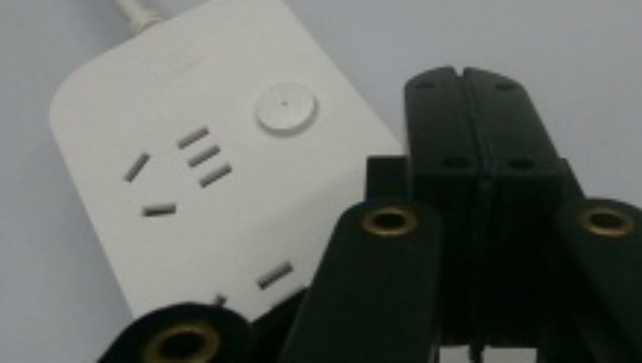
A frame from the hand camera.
1. Which of the two, pixel (247, 358) or pixel (326, 185), is further from the camera?
Pixel (326, 185)
2. Need depth of pixel (576, 335) from the camera. No need to be exact.
70 millimetres
3. between pixel (227, 297) and pixel (136, 92) which is further from camera
Pixel (136, 92)
4. Between pixel (136, 92) and pixel (227, 297), what's the distance? No need to be exact.
63 millimetres
5. Depth estimate for pixel (133, 1), please. No need to be exact.
199 millimetres
6. Given 260 millimetres, is pixel (309, 182) nearer the camera than that?
Yes
7. Pixel (133, 1) to pixel (247, 358), how far? No need to be exact.
161 millimetres
